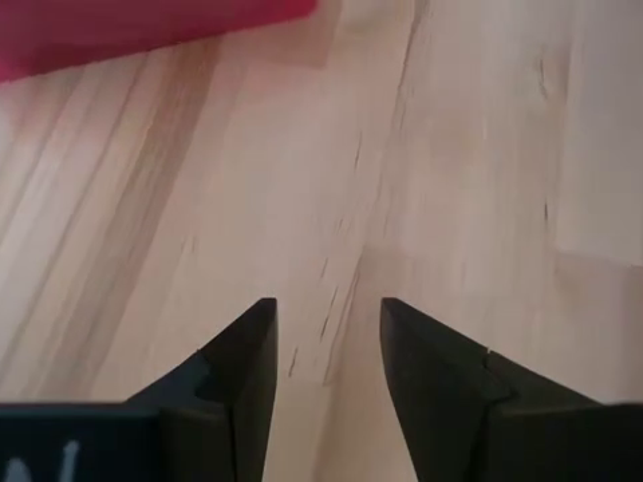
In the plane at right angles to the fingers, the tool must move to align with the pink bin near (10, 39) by 0.178 m left and 0.084 m up.
